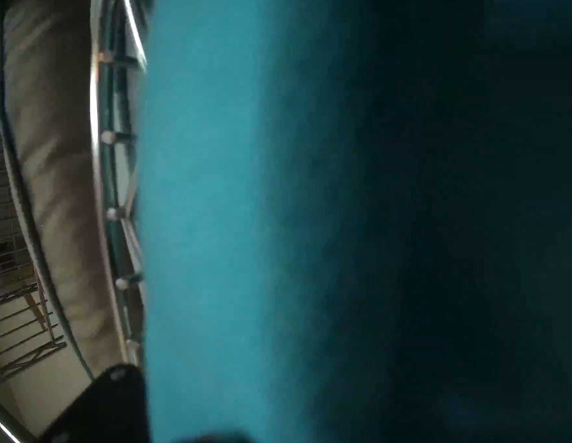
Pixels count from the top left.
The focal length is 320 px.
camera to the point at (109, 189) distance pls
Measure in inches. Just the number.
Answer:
3.5
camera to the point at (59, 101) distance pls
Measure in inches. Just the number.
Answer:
6.6
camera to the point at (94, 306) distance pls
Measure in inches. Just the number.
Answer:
7.8
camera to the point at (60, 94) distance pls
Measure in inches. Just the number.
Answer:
6.6
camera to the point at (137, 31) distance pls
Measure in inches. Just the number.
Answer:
3.1
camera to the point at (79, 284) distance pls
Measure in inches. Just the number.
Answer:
7.7
